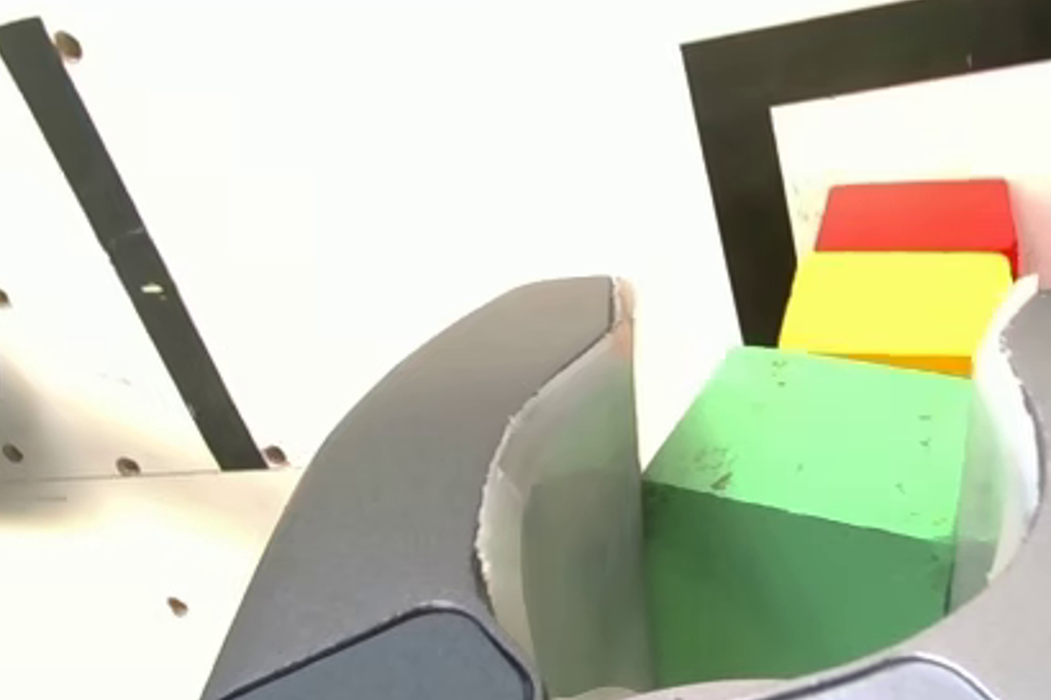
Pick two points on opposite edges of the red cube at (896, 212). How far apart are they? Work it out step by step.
Physical size ≈ 4.2 cm
Edges: (825, 204), (1016, 226)
Apparent size = √((1016 − 825)² + (226 − 204)²) = 192 px
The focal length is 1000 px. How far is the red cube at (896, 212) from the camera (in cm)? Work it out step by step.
Distance from the camera = focal length × physical size / apparent size = 1000 × 4.2 / 192 = 21.9 cm
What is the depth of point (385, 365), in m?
0.300
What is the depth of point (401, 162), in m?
0.263
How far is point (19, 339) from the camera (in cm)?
33.5
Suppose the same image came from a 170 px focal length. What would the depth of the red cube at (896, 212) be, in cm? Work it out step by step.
Distance from the camera = focal length × physical size / apparent size = 170 × 4.2 / 192 = 3.7 cm
